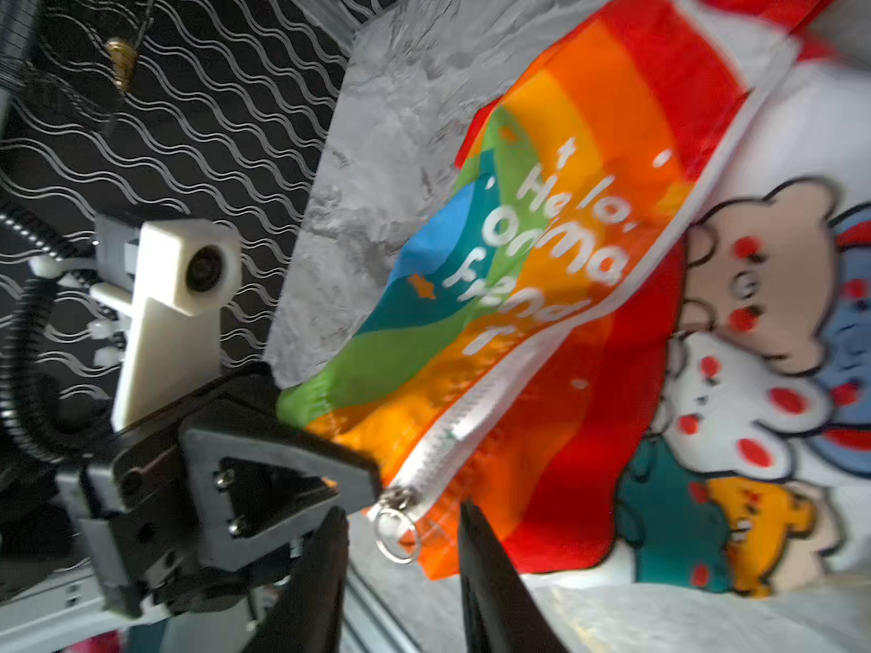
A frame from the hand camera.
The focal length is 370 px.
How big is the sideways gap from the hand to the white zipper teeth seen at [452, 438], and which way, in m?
0.020 metres to the right, more or less.
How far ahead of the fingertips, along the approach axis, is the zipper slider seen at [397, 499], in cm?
Roughly 3.2 centimetres ahead of the tips.
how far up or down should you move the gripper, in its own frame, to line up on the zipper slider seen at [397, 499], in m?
You'd move 0.031 metres down.
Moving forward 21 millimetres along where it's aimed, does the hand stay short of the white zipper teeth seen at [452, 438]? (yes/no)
yes
